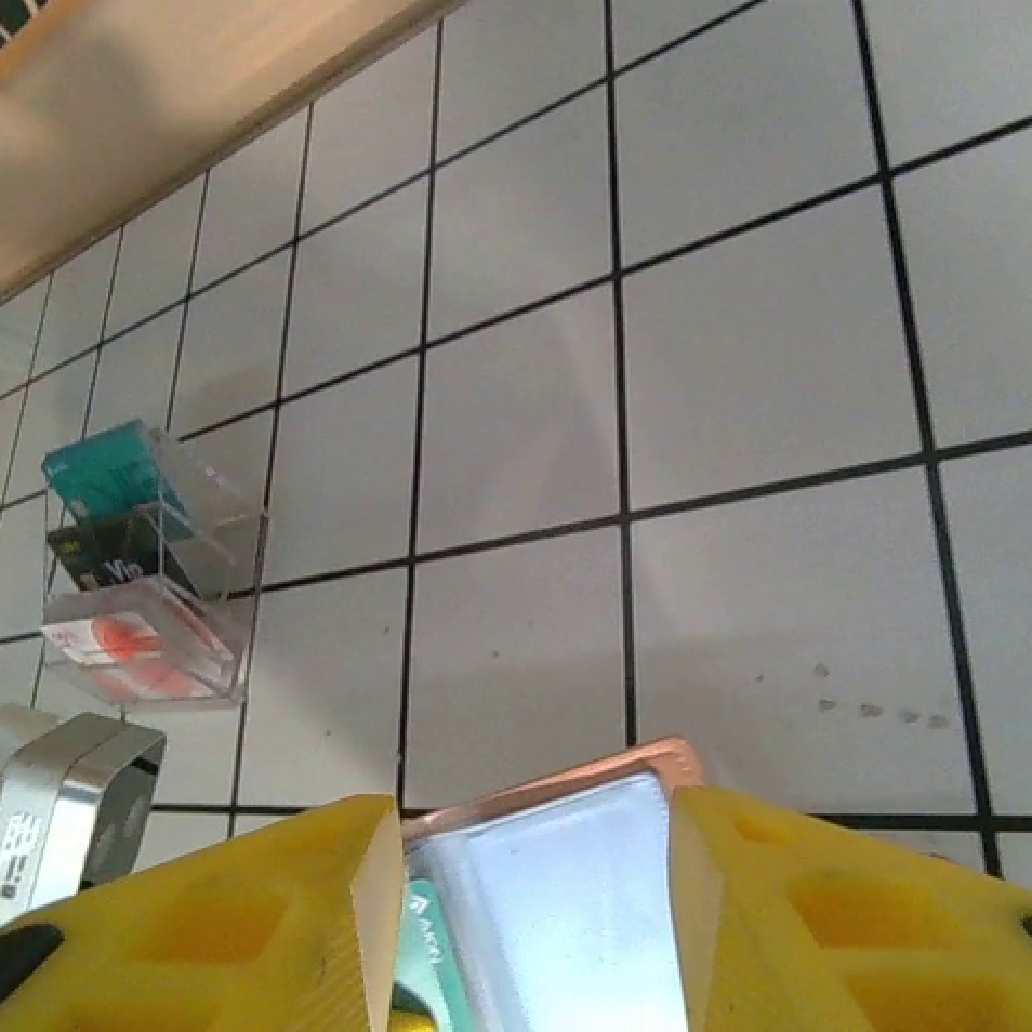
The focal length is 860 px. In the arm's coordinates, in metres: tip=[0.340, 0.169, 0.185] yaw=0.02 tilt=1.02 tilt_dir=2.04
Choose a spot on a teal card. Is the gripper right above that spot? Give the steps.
Teal card: pixel (429, 940)
Where the gripper would land: (910, 861)
Error right in the image ≈ -0.108 m
Error up in the image ≈ -0.017 m
Image right, in the arm's axes = (cos(yaw), sin(yaw)) = (cos(0.02), sin(0.02)) = (1.000, 0.020)
Image up, in the arm's axes = (-sin(yaw), cos(yaw)) = (-0.020, 1.000)
Move = error right × image right + error up × image up = -0.108 × (1.000, 0.020) + (-0.017) × (-0.020, 1.000) = (-0.108, -0.019) m
Goal = tip + move = (0.340, 0.169) + (-0.108, -0.019) = (0.232, 0.150) m
Distance to move = √((-0.108)² + (-0.019)²) = 0.110 m
Lined up (within 0.02 m)? 0.110 ≥ 0.02, so no
